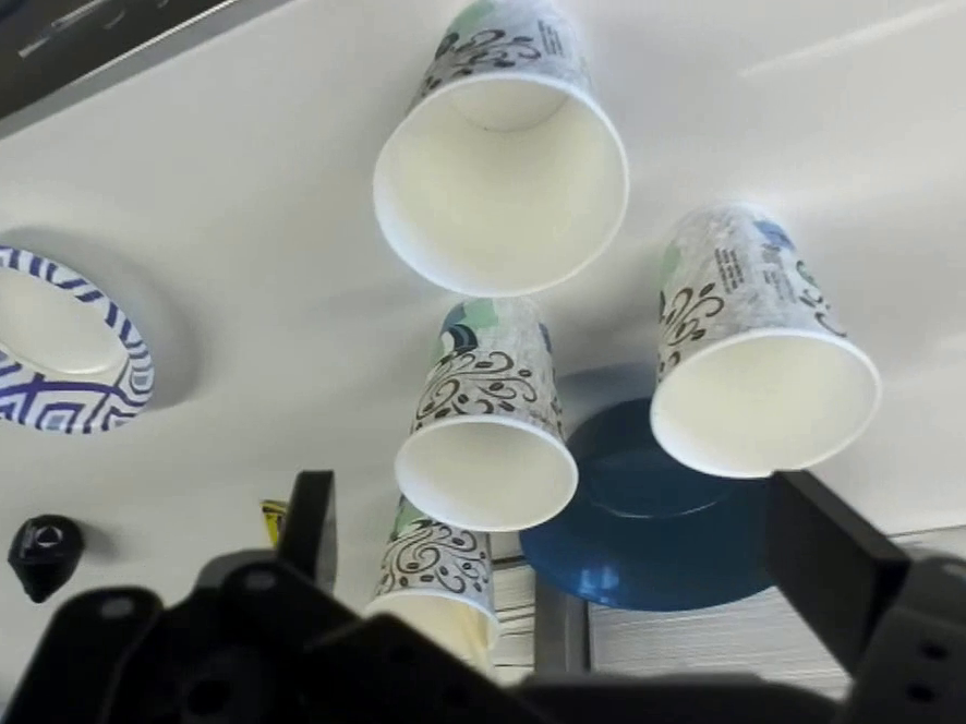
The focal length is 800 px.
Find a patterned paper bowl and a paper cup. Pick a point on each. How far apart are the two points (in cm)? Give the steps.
Patterned paper bowl: pixel (19, 330), depth ~ 53.5 cm
Paper cup: pixel (764, 401), depth ~ 35.9 cm
Offset in the image plane ~ 42.2 cm
Depth offset = 53.5 - 35.9 = 17.6 cm
Total distance = sqrt(offset in the image plane**2 + depth offset**2) = sqrt(42.2**2 + 17.6**2) = 45.7 cm
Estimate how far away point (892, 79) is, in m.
0.351
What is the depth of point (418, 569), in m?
0.475
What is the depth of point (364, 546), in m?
0.682
